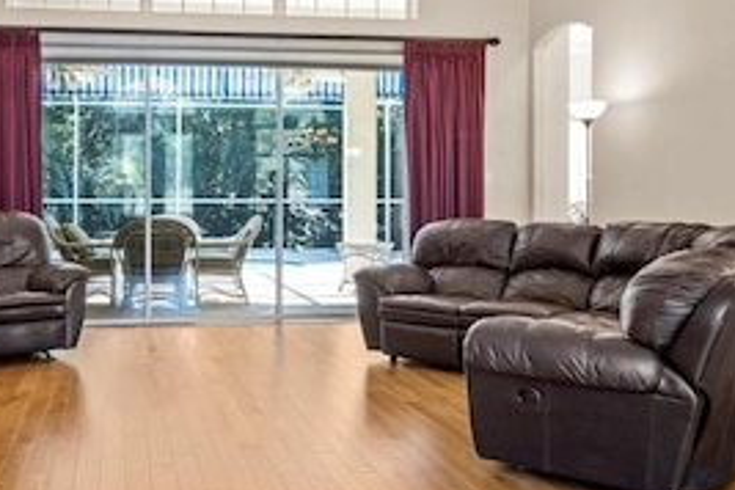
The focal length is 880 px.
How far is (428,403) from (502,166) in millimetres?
3642

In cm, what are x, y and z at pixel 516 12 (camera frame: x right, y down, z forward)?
(128, -208, 809)

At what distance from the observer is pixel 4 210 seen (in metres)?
6.43

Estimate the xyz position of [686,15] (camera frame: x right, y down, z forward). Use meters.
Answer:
(2.01, -1.50, 6.06)

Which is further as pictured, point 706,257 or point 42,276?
point 42,276

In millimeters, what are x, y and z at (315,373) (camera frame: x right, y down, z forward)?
(-356, 809, 5658)

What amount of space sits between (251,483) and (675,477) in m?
1.55

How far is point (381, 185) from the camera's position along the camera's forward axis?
8002 millimetres

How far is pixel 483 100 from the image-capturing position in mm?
7966

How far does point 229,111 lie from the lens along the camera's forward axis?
7.52m

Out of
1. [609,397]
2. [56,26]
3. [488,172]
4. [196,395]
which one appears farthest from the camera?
[488,172]

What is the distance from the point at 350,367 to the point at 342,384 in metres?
0.52

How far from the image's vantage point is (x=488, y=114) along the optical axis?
805 centimetres

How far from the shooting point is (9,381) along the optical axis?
5.09 meters

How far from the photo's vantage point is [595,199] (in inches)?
284

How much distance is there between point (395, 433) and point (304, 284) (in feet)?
12.2

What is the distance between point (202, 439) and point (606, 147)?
423 centimetres

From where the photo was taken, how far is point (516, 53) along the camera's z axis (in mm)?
8128

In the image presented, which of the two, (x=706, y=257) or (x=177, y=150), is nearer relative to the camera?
(x=706, y=257)

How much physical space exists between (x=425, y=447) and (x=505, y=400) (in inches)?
22.1

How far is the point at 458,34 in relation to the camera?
793 cm

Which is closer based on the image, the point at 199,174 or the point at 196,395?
the point at 196,395

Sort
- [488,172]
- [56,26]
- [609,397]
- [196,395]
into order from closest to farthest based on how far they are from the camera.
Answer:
[609,397]
[196,395]
[56,26]
[488,172]
